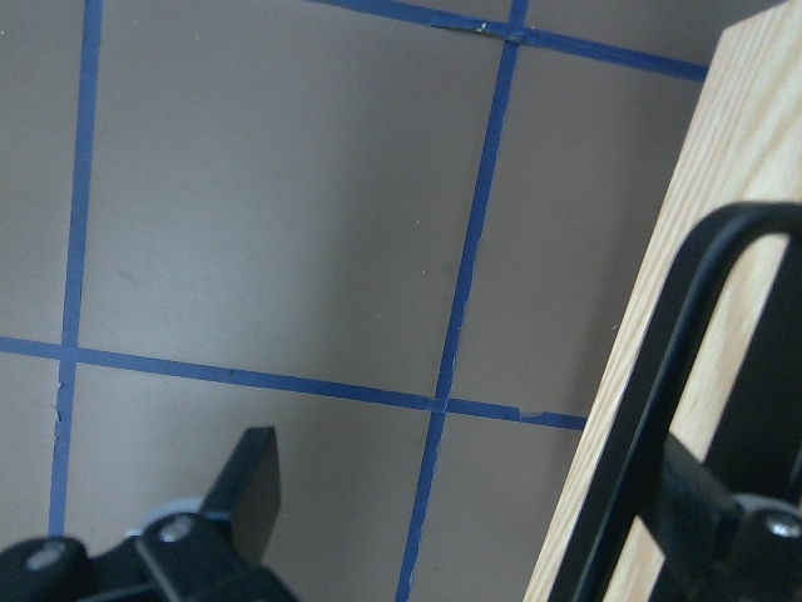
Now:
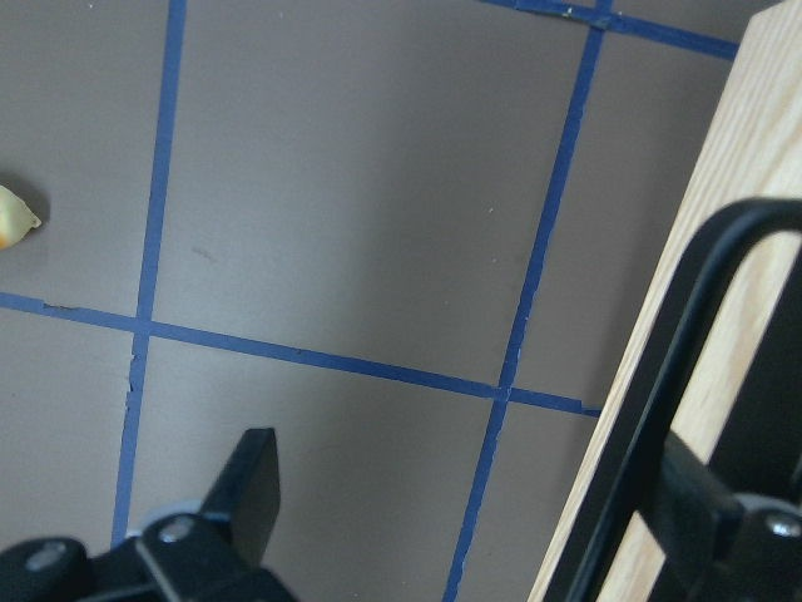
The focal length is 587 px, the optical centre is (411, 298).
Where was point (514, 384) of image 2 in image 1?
[451, 394]
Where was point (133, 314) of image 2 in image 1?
[58, 341]
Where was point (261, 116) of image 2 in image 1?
[181, 136]
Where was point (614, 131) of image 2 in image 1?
[534, 141]
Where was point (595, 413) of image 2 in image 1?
[533, 420]
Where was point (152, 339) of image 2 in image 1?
[79, 366]
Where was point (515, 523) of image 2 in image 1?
[460, 535]
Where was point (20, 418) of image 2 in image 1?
out of view
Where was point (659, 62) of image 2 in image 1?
[574, 73]
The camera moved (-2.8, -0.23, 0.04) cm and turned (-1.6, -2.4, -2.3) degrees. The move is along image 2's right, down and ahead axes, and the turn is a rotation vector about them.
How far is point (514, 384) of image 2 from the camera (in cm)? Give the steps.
Match in image 1: (451, 394)
Lens distortion: small
With the camera's turn undone = (451, 394) rotated by (1.6, 2.4, 2.3) degrees = (472, 380)
Disparity in x = 472 - 514 = -42 px
Pixels from centre = 472 - 411 = 61 px
Depth = (focal length · move right - pixels from centre · move ahead) / disparity = (587 · (-2.8) - 61 · 0.04) / (-42) = (-1643.6 - 2.44) / (-42) = -1646.04 / (-42) = 39.2 cm
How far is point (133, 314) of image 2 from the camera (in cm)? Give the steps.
Match in image 1: (58, 341)
Lens distortion: small
With the camera's turn undone = (58, 341) rotated by (1.6, 2.4, 2.3) degrees = (90, 310)
Disparity in x = 90 - 133 = -43 px
Pixels from centre = 90 - 411 = -321 px
Depth = (focal length · move right - pixels from centre · move ahead) / disparity = (587 · (-2.8) - (-321) · 0.04) / (-43) = (-1643.6 - (-12.84)) / (-43) = -1630.76 / (-43) = 37.9 cm
